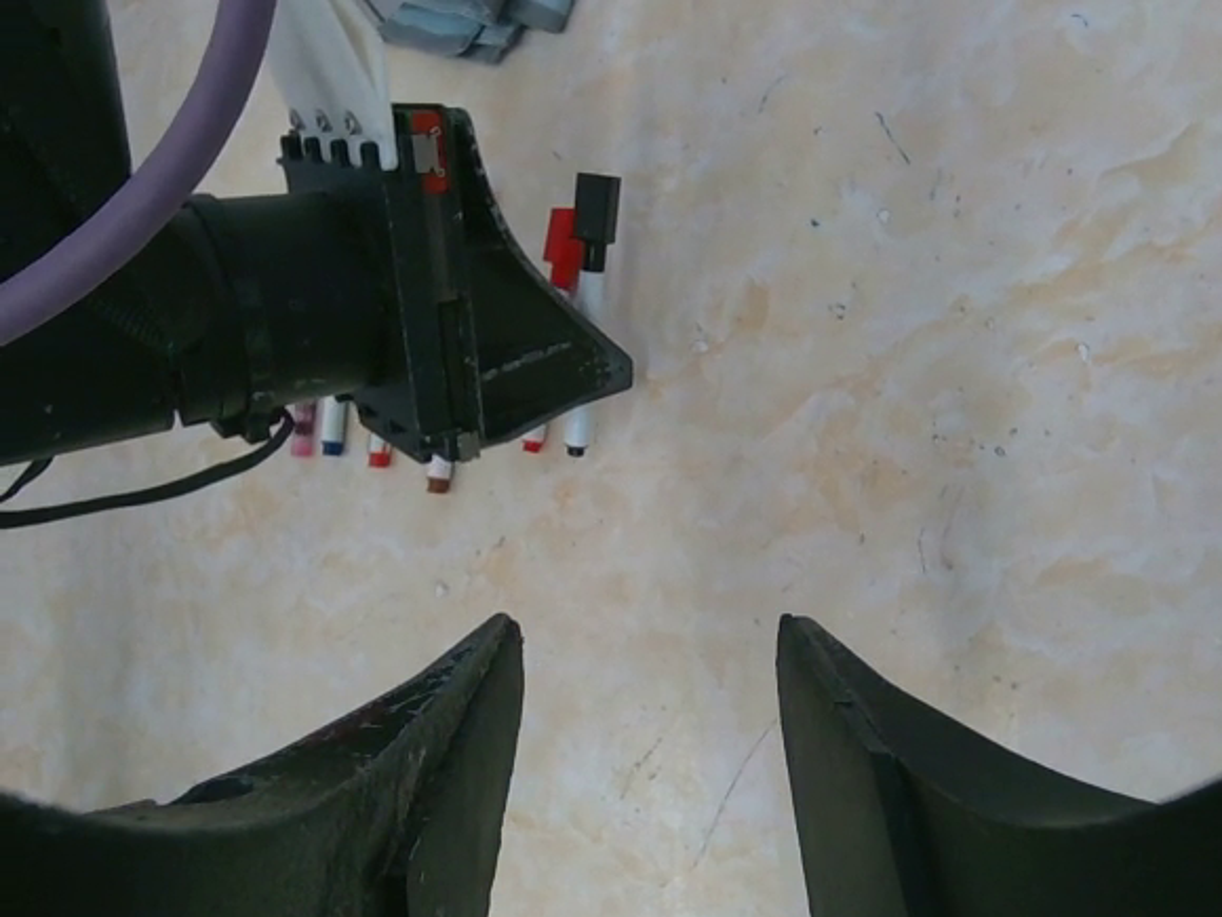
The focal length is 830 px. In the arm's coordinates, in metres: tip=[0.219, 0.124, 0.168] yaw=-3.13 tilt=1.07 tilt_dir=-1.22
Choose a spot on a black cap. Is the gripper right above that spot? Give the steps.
Black cap: pixel (597, 190)
Going straight down, the gripper lands at: (895, 613)
Error right in the picture ≈ -0.082 m
Error up in the picture ≈ 0.145 m
Picture right, in the arm's axes = (cos(yaw), sin(yaw)) = (cos(-3.13), sin(-3.13)) = (-1.000, -0.012)
Picture up, in the arm's axes = (-sin(yaw), cos(yaw)) = (0.012, -1.000)
Move = error right × picture right + error up × picture up = -0.082 × (-1.000, -0.012) + 0.145 × (0.012, -1.000) = (0.084, -0.144) m
Goal = tip + move = (0.219, 0.124) + (0.084, -0.144) = (0.303, -0.020) m
Length of the move = √(0.084² + (-0.144)²) = 0.167 m
Lined up (within 0.02 m)? 0.167 ≥ 0.02, so no
